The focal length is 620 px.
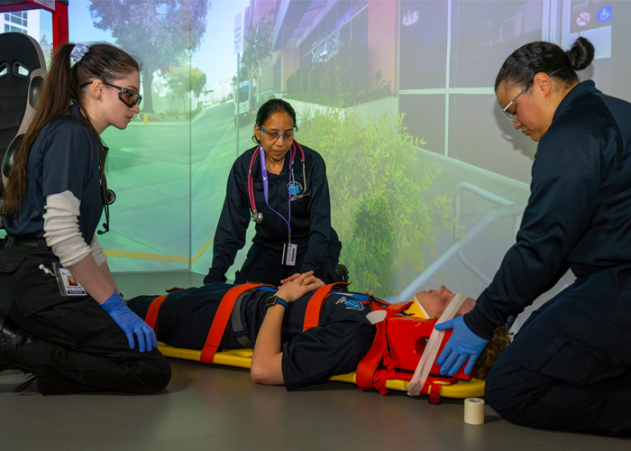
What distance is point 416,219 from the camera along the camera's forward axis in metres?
3.96

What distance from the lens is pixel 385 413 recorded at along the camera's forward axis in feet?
6.97

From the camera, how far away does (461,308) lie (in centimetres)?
226

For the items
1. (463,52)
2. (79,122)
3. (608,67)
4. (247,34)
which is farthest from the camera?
(247,34)

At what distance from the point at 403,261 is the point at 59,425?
8.40 feet

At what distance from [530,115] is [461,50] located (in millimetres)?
1641

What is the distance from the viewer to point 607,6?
2.94 m

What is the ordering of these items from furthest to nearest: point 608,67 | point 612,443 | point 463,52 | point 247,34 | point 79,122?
point 247,34
point 463,52
point 608,67
point 79,122
point 612,443

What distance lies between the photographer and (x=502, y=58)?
3420mm

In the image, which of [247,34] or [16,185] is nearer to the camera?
[16,185]

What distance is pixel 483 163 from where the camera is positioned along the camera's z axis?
3537 millimetres

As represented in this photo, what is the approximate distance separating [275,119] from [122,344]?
4.99 feet

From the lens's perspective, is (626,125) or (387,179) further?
(387,179)

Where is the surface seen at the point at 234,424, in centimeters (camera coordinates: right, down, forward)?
(-26, 64, 200)

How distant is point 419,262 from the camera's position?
396 centimetres

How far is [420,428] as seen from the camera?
1986 mm

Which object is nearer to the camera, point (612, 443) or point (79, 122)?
point (612, 443)

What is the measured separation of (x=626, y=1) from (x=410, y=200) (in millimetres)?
1663

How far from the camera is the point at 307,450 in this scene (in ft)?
5.88

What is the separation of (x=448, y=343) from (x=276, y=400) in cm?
66

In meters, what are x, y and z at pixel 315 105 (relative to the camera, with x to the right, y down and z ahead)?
(0.00, -0.94, 4.84)

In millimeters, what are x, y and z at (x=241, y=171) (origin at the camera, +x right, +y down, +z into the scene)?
(-417, -300, 3457)

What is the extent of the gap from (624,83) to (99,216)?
242 centimetres
